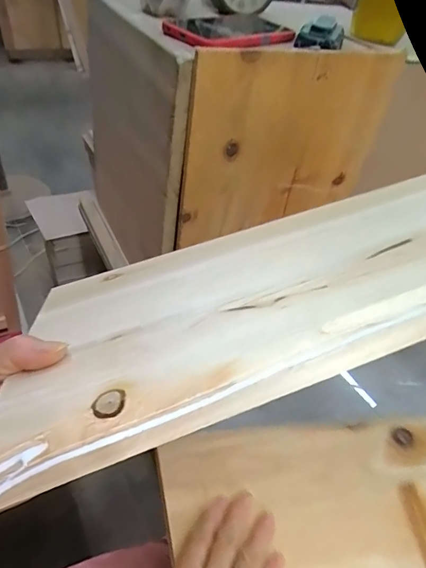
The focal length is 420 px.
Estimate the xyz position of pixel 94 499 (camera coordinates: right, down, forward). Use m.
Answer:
(-0.304, 0.551, 1.066)

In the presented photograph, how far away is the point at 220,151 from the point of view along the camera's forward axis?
478 mm

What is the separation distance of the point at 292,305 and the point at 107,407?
4.59 inches

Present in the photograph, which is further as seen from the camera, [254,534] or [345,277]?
[254,534]

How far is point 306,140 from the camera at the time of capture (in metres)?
0.512

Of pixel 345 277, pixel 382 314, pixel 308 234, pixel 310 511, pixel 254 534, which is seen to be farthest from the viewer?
pixel 310 511

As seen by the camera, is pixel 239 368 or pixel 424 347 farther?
pixel 424 347

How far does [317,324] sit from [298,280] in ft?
0.180

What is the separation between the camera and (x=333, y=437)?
18.55 inches

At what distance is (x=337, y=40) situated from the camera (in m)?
0.500

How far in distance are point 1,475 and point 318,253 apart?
0.747ft

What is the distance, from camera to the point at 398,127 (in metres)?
0.631

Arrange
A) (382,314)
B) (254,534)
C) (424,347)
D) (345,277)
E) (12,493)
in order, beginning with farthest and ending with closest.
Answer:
(424,347), (254,534), (345,277), (382,314), (12,493)

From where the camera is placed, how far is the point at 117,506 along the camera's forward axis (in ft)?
3.506

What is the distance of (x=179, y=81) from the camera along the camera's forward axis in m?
0.416

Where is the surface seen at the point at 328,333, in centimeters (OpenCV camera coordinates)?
(6.0, 2.6, 21.6)

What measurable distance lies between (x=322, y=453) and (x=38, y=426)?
0.342 m

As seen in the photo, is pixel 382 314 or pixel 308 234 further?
pixel 308 234

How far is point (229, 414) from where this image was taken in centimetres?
20.2

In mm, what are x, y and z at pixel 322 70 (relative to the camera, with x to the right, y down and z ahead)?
(121, -236, 461)

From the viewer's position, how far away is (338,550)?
1.264 feet

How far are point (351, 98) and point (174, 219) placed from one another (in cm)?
25.8

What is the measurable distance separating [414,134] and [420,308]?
0.530m
